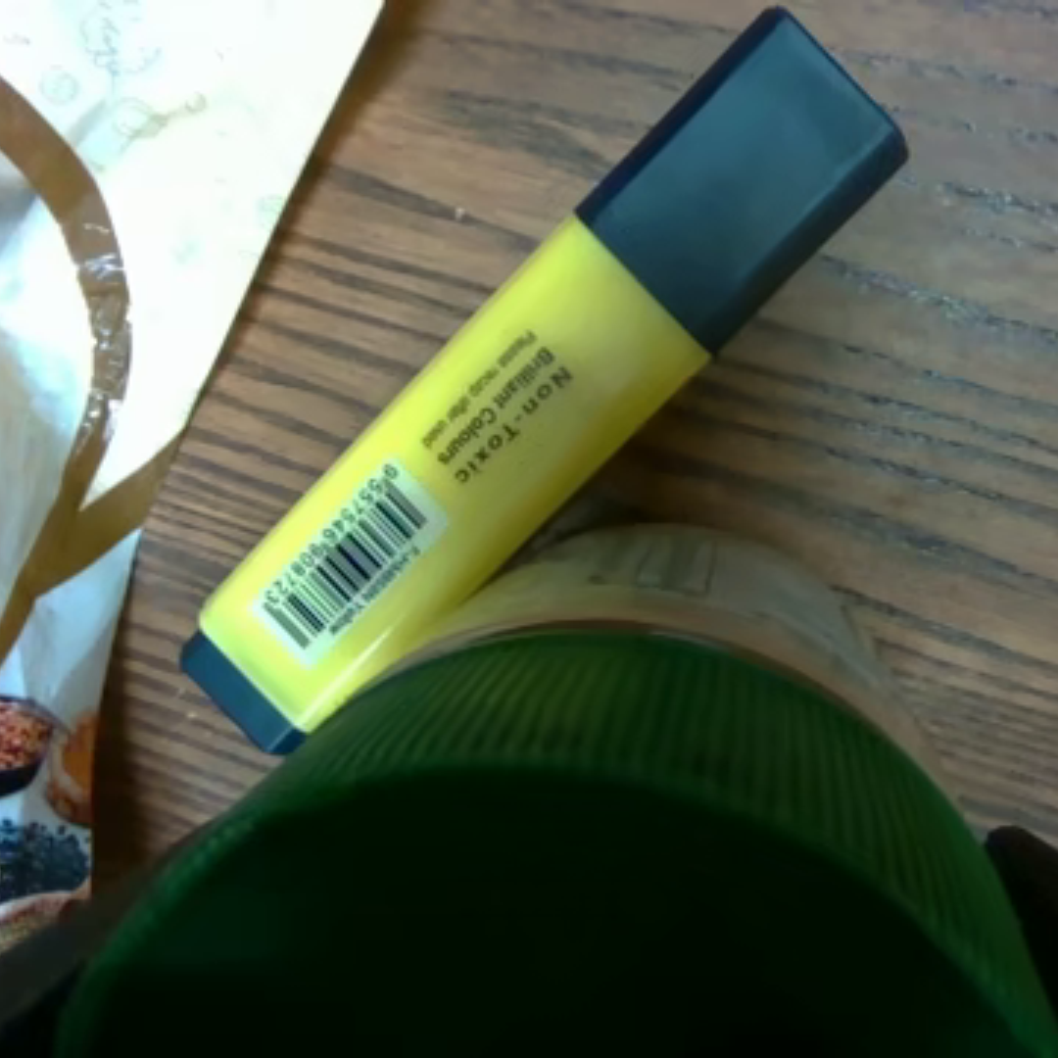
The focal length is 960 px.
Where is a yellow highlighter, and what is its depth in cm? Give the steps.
Pixel: (774, 148)
Endpoints: (218, 702), (844, 77)
Size in the image = sqrt((844 - 218)^2 + (702 - 77)^2) = 885 px
Real size: about 11.1 cm
Depth = focal length * real size / size in the image = 960 * 11.1 / 885 = 12.0 cm
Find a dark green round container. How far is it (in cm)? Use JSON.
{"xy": [592, 850], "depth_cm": 5.2}
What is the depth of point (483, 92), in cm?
12.8
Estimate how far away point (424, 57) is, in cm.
12.9
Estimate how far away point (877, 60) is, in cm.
12.2
